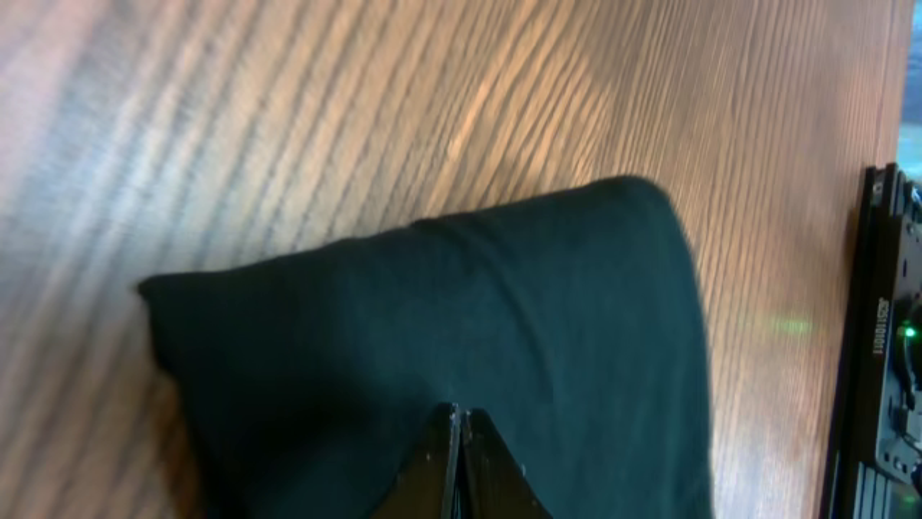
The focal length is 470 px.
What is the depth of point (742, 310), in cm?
29.3
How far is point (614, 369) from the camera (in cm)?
15.7
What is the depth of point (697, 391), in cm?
17.8
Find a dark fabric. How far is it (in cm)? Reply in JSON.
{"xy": [513, 310], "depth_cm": 13.7}
